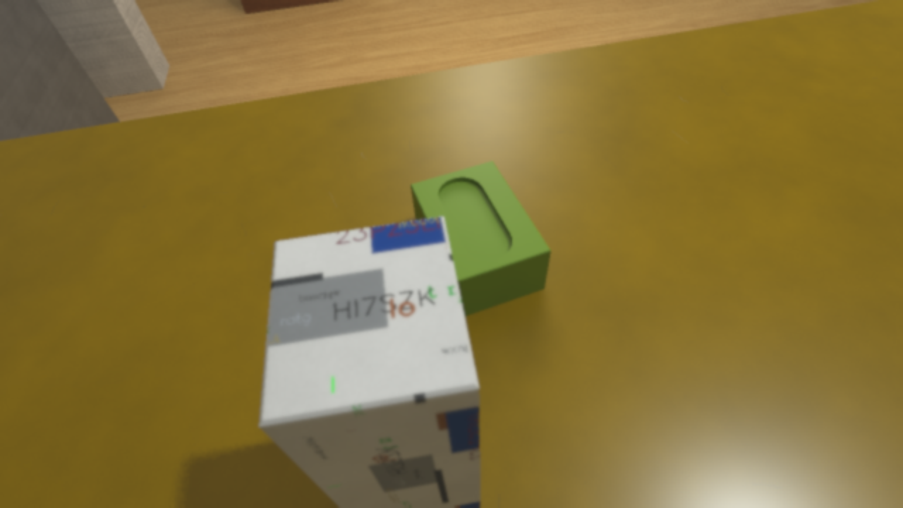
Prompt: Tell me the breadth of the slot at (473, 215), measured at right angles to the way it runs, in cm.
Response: ~2.3 centimetres

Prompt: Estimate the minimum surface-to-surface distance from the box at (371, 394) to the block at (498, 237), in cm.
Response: ~4.3 centimetres

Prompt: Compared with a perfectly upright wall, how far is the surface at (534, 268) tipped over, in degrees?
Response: ~0 deg

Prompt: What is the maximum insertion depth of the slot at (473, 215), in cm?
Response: ~0.3 centimetres

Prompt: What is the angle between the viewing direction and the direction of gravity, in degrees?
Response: ~39 deg

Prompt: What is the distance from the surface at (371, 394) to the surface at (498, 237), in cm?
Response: ~15.2 centimetres

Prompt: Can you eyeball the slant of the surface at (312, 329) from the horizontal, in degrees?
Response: ~0 deg

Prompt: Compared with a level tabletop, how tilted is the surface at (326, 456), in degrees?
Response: ~90 deg

